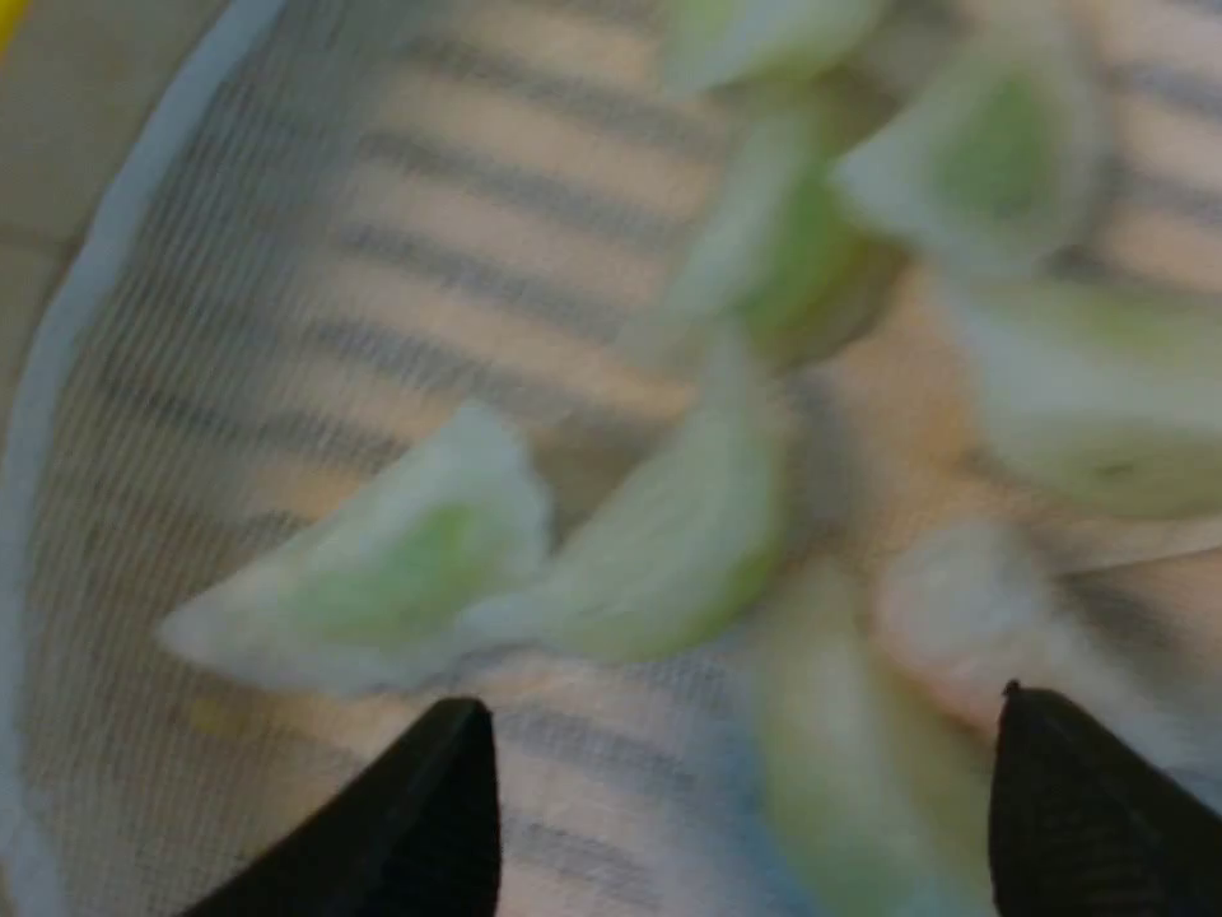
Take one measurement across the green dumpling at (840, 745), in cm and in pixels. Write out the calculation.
Physical span ≈ 2.5 cm
Edges: (758, 756), (960, 730)
Apparent span = √((960 − 758)² + (756 − 730)²) = 204 px
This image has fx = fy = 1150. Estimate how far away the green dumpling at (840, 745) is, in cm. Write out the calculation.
Distance = focal length × physical span ÷ apparent span = 1150 × 2.5 ÷ 204 = 14.1 cm
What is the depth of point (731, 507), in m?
0.135
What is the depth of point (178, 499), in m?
0.145
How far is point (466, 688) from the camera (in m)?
0.150
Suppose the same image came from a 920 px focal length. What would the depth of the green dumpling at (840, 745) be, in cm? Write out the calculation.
Distance = focal length × physical span ÷ apparent span = 920 × 2.5 ÷ 204 = 11.3 cm
